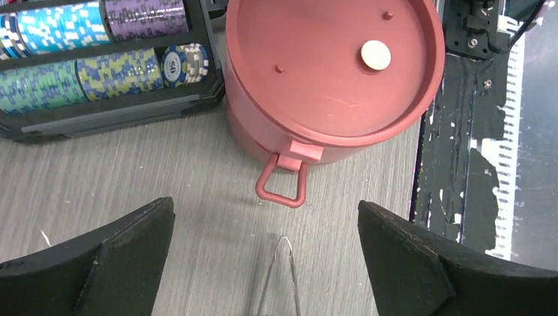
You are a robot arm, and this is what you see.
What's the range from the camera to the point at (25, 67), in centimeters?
28
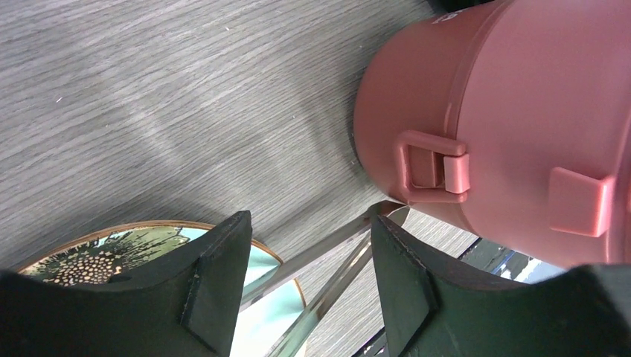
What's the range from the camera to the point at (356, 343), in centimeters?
30
